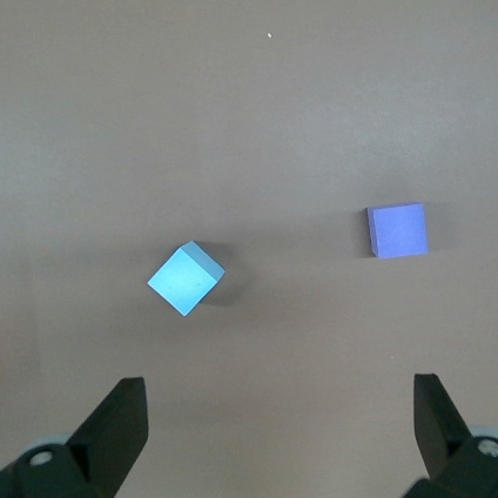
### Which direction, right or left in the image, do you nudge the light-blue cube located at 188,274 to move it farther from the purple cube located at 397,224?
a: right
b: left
b

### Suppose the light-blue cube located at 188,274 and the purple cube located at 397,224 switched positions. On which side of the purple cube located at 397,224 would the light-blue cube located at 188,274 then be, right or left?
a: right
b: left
a

